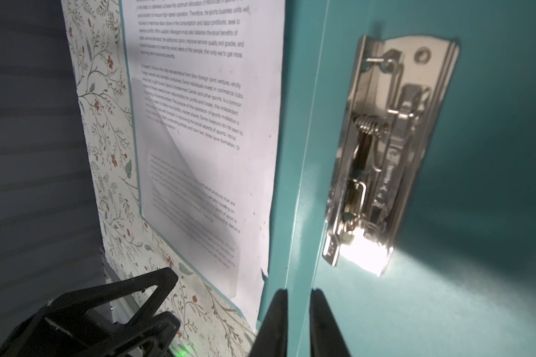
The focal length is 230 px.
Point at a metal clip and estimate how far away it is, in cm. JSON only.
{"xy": [402, 67], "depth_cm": 8.9}
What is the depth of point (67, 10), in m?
0.312
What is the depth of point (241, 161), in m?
0.158
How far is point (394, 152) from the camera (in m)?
0.095
